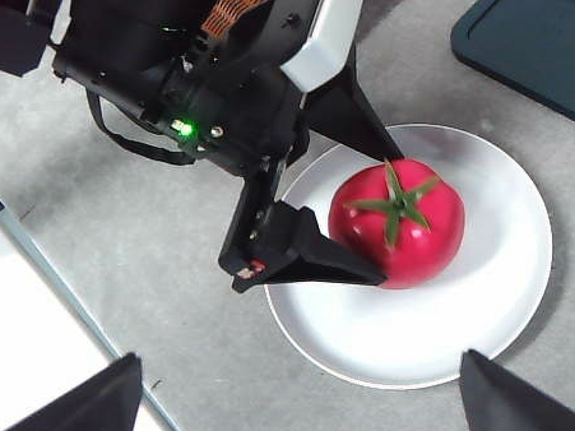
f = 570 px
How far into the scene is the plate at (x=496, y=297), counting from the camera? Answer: 13.7 in
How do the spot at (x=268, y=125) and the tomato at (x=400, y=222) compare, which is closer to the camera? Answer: the spot at (x=268, y=125)
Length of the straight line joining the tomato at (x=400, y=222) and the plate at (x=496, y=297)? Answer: 3.2 in
